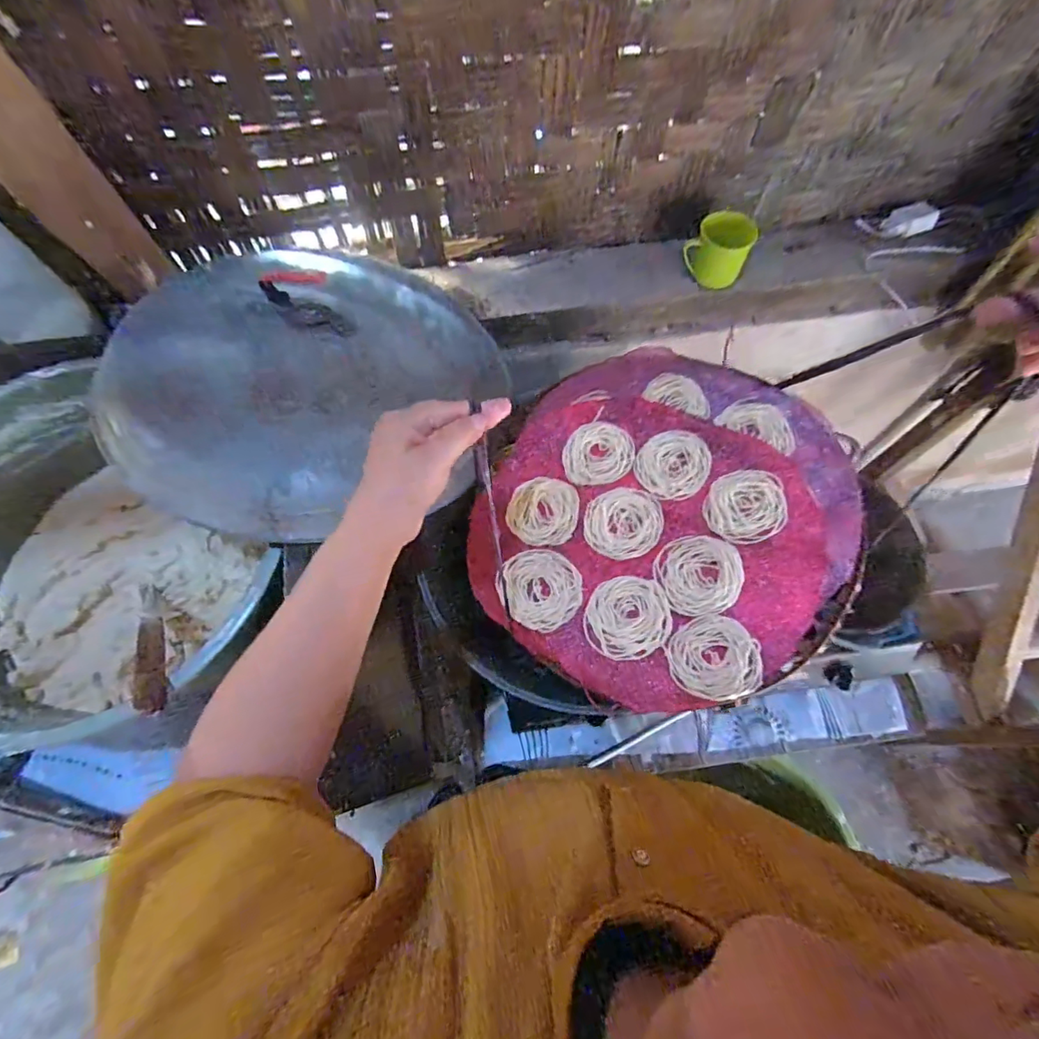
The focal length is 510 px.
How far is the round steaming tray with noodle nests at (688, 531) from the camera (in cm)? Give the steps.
Edge pixels: (466, 536), (864, 536)
True span ≈ 40.6 cm
Apparent span = 864 - 466 = 398 px
Depth = focal length × true span / apparent span = 510 × 40.6 / 398 = 52.0 cm
